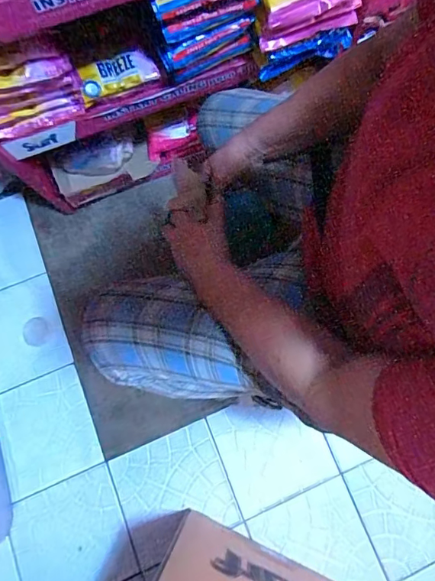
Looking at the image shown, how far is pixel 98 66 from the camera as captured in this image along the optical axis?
65.2cm

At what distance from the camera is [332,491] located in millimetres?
836

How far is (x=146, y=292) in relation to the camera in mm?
526

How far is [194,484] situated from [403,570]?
410 millimetres

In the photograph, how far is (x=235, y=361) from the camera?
1.561 ft

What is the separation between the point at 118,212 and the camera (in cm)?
96.7

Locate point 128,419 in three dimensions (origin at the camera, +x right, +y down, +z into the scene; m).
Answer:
(-0.167, 0.246, 0.896)

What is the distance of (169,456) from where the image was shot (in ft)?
2.871

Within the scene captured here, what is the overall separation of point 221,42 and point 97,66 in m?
0.194

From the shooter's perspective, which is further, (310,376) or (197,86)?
(197,86)

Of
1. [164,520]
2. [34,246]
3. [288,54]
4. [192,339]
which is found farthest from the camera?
[34,246]

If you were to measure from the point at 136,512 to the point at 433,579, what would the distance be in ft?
1.819

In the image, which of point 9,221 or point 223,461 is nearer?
point 223,461

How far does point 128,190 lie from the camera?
0.958 metres

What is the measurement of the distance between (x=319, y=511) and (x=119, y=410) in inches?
16.93

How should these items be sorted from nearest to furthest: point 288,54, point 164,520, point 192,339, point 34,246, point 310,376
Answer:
point 310,376 < point 192,339 < point 288,54 < point 164,520 < point 34,246

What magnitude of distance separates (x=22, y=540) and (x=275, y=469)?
479 mm

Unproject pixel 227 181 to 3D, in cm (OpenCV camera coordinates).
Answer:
(1.5, -14.7, 55.9)

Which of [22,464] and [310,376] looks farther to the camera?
[22,464]

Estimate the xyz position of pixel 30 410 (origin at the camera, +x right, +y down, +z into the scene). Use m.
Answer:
(-0.356, 0.225, 0.908)

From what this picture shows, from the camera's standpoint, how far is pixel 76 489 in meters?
0.884

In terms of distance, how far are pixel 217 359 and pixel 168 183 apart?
58.4cm

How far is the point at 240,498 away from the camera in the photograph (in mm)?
847
